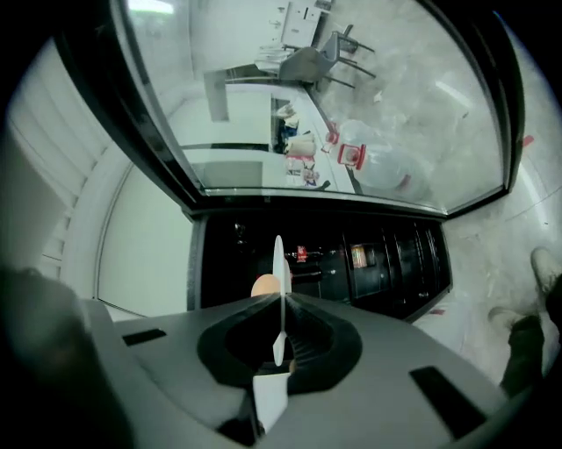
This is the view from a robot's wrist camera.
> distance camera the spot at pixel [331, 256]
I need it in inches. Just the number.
20.5
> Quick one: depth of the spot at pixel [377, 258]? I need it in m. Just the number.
0.617
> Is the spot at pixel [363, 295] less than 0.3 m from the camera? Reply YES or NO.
NO.
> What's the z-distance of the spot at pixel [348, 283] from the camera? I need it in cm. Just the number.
52.6
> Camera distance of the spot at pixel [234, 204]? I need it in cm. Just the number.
26.6
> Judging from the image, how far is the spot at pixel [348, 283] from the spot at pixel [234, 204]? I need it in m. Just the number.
0.549
